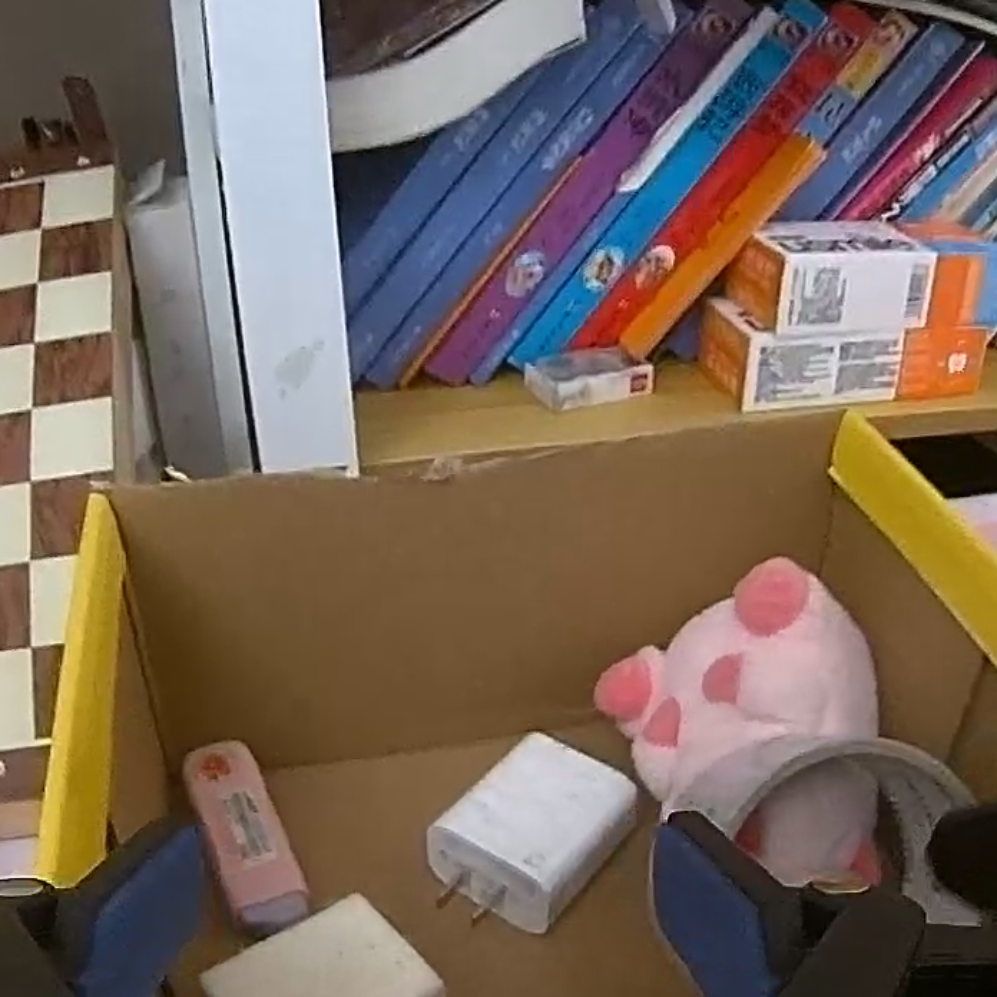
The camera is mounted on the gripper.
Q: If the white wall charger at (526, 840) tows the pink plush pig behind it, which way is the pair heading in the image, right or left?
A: left
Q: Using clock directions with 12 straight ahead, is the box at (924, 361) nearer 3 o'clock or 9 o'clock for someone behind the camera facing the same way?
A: 3 o'clock
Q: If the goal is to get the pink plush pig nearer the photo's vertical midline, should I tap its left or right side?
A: right
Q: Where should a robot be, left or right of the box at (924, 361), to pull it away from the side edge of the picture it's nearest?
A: left
